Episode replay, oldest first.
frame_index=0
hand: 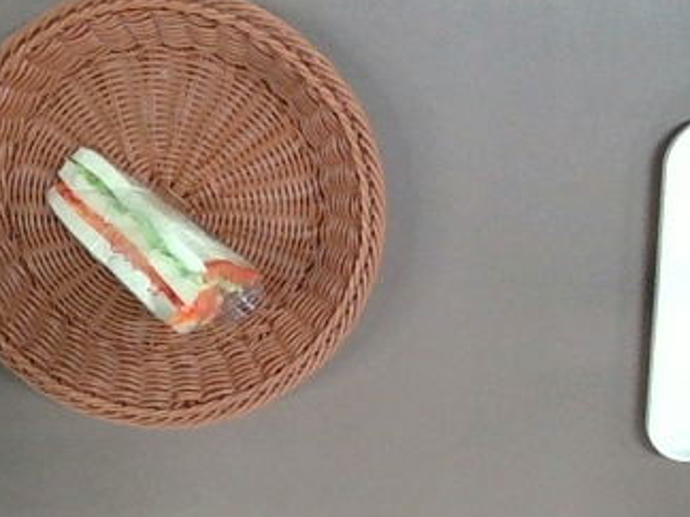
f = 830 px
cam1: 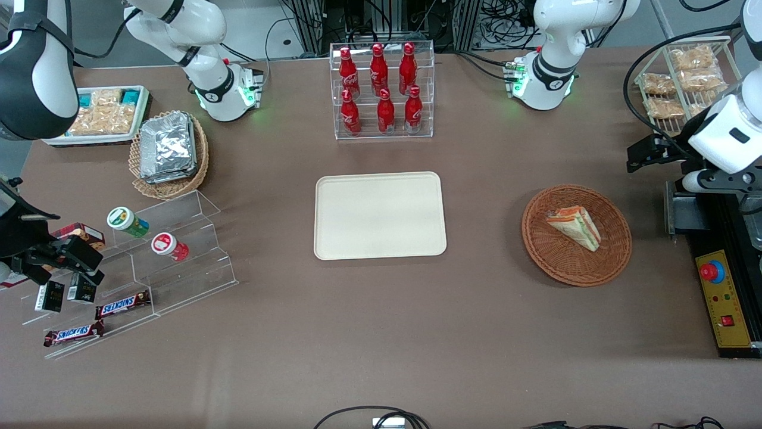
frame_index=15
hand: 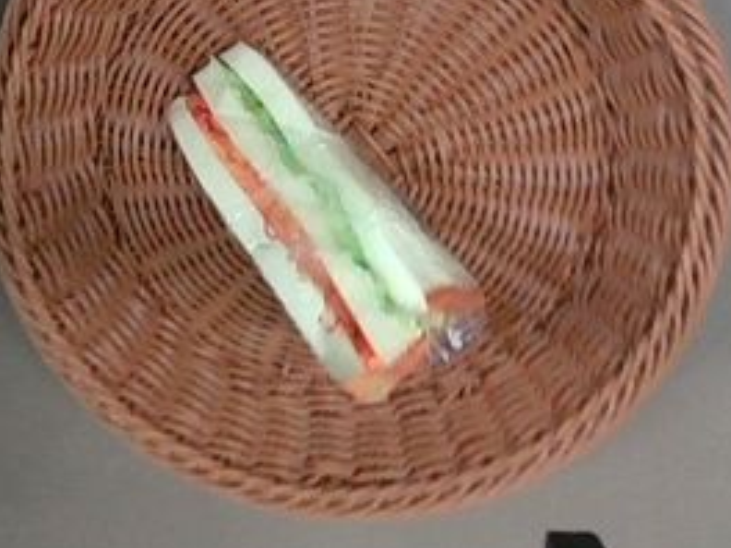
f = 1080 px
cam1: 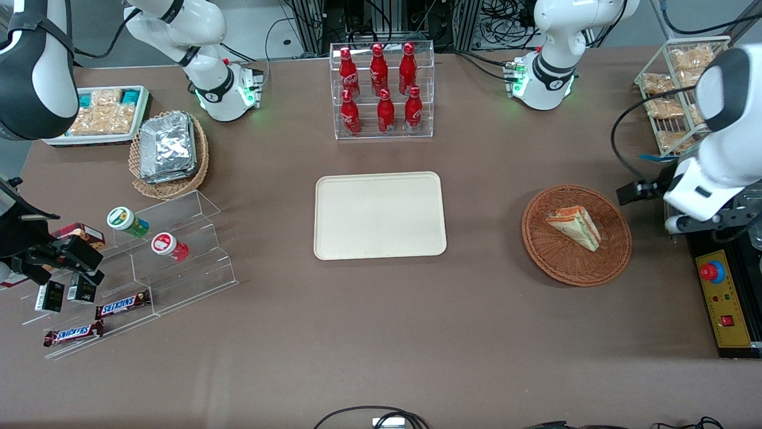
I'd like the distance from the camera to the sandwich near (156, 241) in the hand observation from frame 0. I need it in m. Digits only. 0.487
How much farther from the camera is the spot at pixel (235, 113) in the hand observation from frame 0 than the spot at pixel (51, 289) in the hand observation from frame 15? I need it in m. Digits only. 0.110
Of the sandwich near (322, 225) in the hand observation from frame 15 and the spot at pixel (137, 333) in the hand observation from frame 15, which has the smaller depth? sandwich near (322, 225) in the hand observation from frame 15
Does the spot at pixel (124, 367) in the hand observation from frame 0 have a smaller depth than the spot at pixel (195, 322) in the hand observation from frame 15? Nope
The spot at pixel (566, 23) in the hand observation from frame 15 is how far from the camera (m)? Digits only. 0.433
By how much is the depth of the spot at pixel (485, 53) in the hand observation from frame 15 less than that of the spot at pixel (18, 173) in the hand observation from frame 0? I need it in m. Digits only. 0.112
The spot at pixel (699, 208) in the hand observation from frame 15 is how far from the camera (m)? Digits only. 0.412
